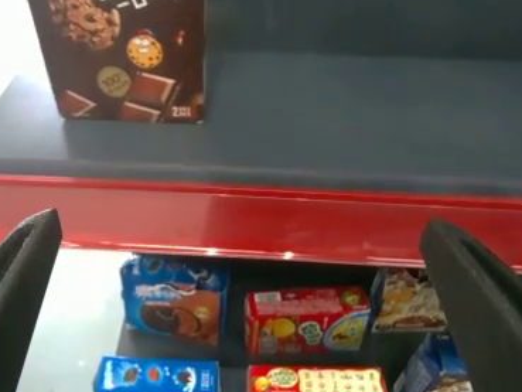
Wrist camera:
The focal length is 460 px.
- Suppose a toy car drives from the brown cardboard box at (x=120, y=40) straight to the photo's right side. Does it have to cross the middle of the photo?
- Yes.
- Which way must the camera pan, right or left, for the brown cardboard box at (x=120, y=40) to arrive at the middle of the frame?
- Left.
